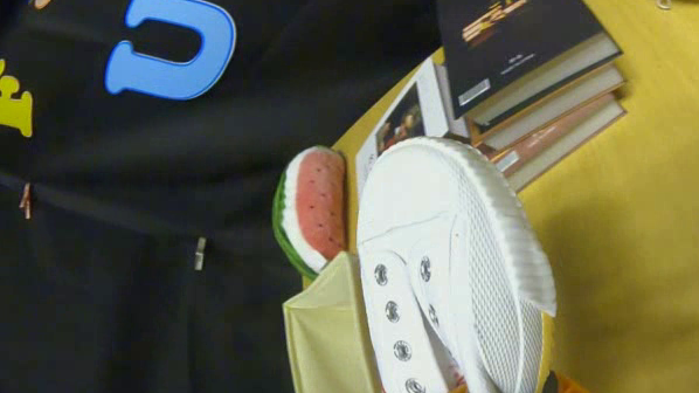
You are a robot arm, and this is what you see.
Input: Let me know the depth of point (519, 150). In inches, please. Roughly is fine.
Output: 15 inches
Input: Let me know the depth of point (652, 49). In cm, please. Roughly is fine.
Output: 30 centimeters
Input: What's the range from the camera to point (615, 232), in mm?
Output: 296 millimeters
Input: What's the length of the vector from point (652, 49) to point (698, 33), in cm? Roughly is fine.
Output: 6 centimeters
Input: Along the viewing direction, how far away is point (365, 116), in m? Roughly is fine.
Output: 0.88 meters
